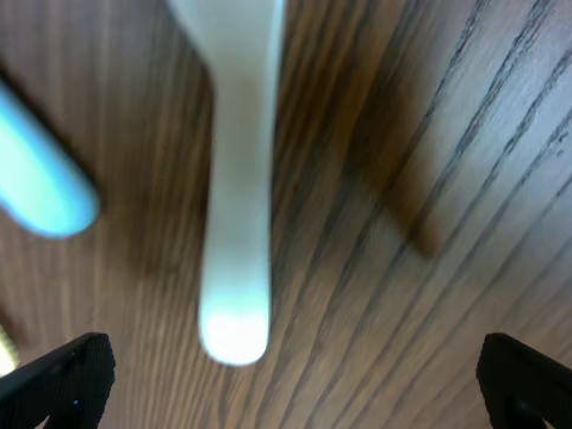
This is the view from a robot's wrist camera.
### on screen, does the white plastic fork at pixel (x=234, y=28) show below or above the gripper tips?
Above.

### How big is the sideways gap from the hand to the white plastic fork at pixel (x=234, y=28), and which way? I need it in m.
Left by 0.011 metres.

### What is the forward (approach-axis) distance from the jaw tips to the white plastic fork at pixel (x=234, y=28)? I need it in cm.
About 1.3 centimetres.

